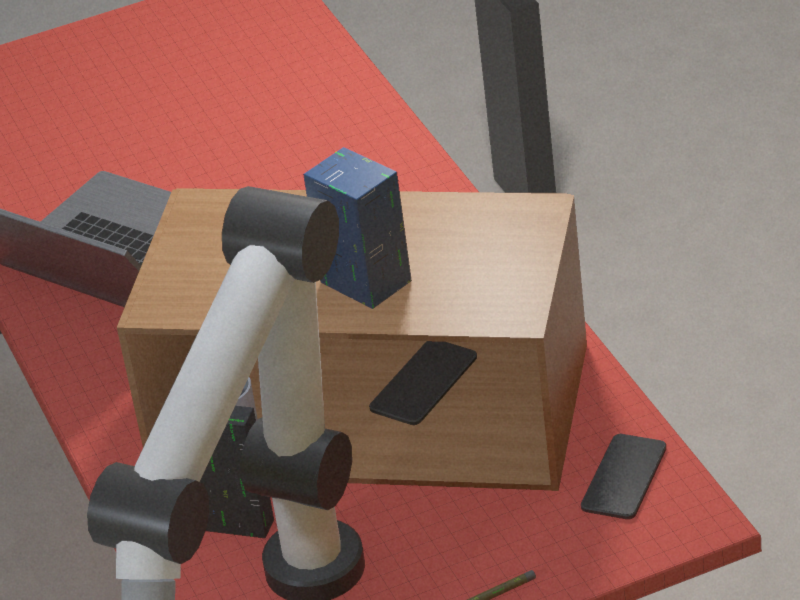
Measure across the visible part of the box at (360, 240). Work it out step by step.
Physical size ≈ 19.3 cm
Edge pixels: (346, 148), (371, 308)
Size in the image = √((371 − 346)² + (308 − 148)²) = 162 px
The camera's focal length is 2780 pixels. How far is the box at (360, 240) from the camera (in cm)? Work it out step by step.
Depth = focal length × physical size / size in the image = 2780 × 19.3 / 162 = 331.2 cm
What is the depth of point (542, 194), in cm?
346.5
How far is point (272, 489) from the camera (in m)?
3.19
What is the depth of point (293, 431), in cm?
315.2
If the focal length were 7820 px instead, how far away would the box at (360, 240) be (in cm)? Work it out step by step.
Depth = focal length × physical size / size in the image = 7820 × 19.3 / 162 = 931.6 cm
